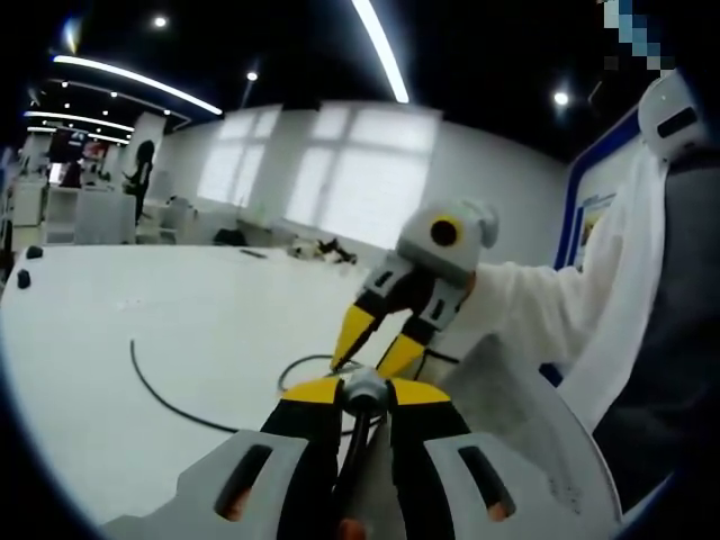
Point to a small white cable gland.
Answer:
(366, 386)

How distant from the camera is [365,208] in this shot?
8.211ft

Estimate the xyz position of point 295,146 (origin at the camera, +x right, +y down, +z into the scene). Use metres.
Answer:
(-0.879, -1.616, 2.678)

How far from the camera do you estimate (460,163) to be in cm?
218.2

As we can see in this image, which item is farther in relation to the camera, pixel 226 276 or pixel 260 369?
pixel 226 276

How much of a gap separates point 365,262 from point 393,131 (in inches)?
60.88

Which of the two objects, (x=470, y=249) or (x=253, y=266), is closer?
(x=470, y=249)

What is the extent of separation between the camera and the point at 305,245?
1648 millimetres

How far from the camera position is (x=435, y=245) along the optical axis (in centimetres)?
20.3

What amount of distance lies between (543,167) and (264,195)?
3426mm

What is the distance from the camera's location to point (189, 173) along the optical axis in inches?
126.62

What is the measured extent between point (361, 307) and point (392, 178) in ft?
8.111

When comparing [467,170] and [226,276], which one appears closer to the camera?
[226,276]

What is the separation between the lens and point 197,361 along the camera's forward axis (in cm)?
33.3

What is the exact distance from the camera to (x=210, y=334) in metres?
0.431

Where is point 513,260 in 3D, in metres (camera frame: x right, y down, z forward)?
(1.522, -0.121, 2.078)

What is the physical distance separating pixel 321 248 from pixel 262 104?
2.860 m

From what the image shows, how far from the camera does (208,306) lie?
21.23 inches
